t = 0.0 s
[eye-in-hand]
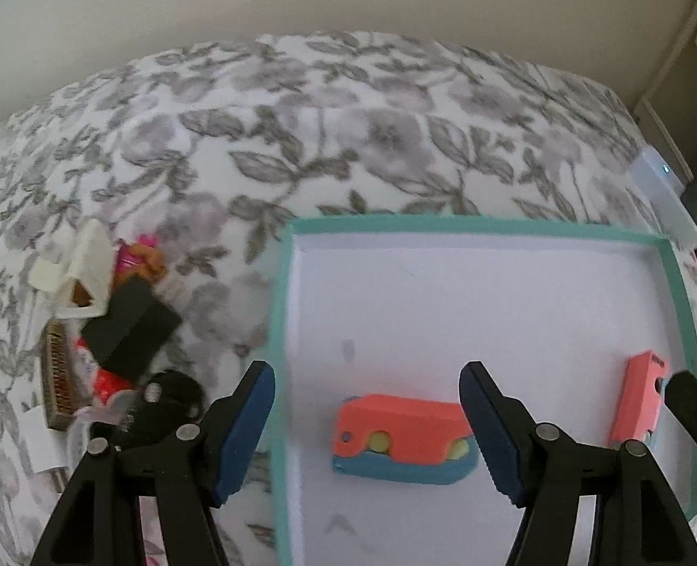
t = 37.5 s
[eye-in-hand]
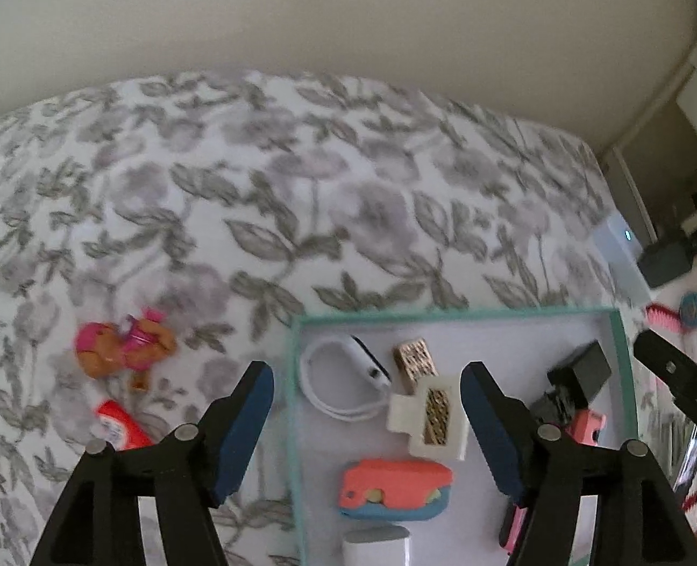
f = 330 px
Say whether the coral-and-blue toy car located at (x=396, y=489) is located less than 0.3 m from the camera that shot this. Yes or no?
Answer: Yes.
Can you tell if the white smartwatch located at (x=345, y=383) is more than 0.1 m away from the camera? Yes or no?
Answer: Yes.
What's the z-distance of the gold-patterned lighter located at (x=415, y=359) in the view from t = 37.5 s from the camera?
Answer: From where the picture was taken, the gold-patterned lighter located at (x=415, y=359) in the view from t = 37.5 s is about 0.211 m away.
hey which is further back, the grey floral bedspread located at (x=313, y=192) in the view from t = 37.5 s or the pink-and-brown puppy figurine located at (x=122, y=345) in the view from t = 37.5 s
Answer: In terms of distance to the camera, between the grey floral bedspread located at (x=313, y=192) in the view from t = 37.5 s and the pink-and-brown puppy figurine located at (x=122, y=345) in the view from t = 37.5 s the larger belongs to the grey floral bedspread.
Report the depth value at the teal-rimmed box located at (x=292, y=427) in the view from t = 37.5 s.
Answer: The camera sees the teal-rimmed box located at (x=292, y=427) in the view from t = 37.5 s at a depth of 0.175 m.
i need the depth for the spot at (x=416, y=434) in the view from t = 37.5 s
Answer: The spot at (x=416, y=434) in the view from t = 37.5 s lies at roughly 0.182 m from the camera.
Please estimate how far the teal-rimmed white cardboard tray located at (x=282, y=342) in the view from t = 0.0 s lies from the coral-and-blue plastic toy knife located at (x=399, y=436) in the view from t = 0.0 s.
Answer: The distance from the teal-rimmed white cardboard tray located at (x=282, y=342) in the view from t = 0.0 s to the coral-and-blue plastic toy knife located at (x=399, y=436) in the view from t = 0.0 s is 0.070 m.
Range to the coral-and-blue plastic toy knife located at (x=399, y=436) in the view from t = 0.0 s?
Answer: The camera is separated from the coral-and-blue plastic toy knife located at (x=399, y=436) in the view from t = 0.0 s by 0.137 m.
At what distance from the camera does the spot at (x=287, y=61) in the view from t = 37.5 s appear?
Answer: Along the camera's viewing axis, the spot at (x=287, y=61) in the view from t = 37.5 s is 0.349 m out.
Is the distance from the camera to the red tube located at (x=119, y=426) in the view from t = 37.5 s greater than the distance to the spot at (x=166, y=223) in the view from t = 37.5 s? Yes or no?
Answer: No.
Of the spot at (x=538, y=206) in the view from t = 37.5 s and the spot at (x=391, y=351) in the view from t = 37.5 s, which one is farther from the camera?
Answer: Between the spot at (x=391, y=351) in the view from t = 37.5 s and the spot at (x=538, y=206) in the view from t = 37.5 s, the one lying at greater depth is the spot at (x=538, y=206) in the view from t = 37.5 s.
